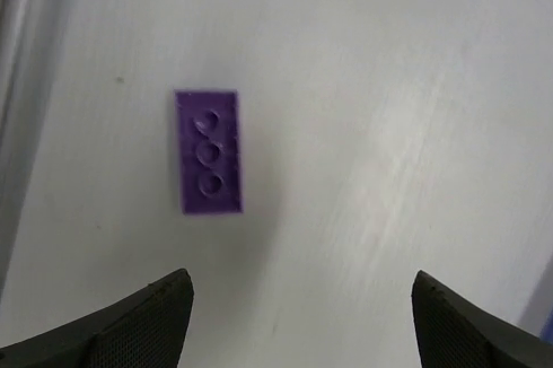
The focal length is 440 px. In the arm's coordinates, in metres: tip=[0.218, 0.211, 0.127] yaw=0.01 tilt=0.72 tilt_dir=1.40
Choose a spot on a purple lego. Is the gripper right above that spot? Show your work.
Purple lego: pixel (207, 113)
Spot straight below the gripper: (278, 225)
Gap right in the picture ≈ -0.037 m
Gap up in the picture ≈ 0.062 m
Picture right, in the arm's axes = (cos(yaw), sin(yaw)) = (cos(0.01), sin(0.01)) = (1.000, 0.010)
Picture up, in the arm's axes = (-sin(yaw), cos(yaw)) = (-0.010, 1.000)
Move = gap right · picture right + gap up · picture up = -0.037 · (1.000, 0.010) + 0.062 · (-0.010, 1.000) = (-0.038, 0.062) m
Goal = tip + move = (0.218, 0.211) + (-0.038, 0.062) = (0.180, 0.273) m
Length of the move = √((-0.038)² + 0.062²) = 0.073 m
Lined up (within 0.02 m)? 0.073 ≥ 0.02, so no
